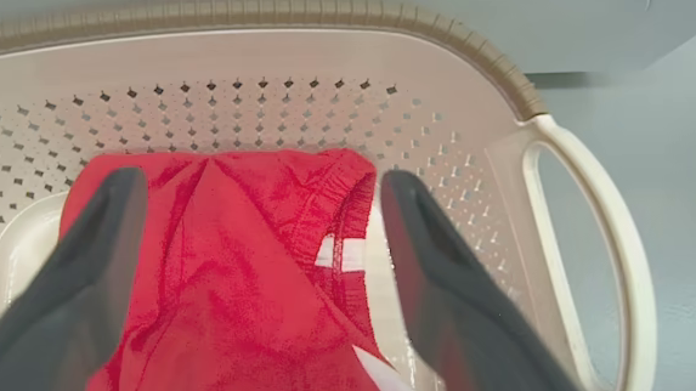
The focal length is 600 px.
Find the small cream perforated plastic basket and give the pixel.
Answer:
(152, 17)

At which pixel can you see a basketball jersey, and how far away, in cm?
[226,294], 24.3 cm

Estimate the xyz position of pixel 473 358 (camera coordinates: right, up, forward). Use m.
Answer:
(0.014, -0.019, 0.072)

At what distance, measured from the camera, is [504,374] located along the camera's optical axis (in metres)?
0.069

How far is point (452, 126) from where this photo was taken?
0.801ft

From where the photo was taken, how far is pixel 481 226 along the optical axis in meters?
0.238

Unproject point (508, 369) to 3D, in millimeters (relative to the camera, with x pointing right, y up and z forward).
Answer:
(17, -19, 70)

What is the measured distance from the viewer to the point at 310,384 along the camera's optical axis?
0.234 meters

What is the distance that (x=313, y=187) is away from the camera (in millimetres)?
266

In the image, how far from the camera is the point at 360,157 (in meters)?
0.286

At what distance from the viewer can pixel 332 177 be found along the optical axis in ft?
0.889

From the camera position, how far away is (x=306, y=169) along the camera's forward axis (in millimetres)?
273

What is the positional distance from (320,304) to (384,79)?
0.318ft
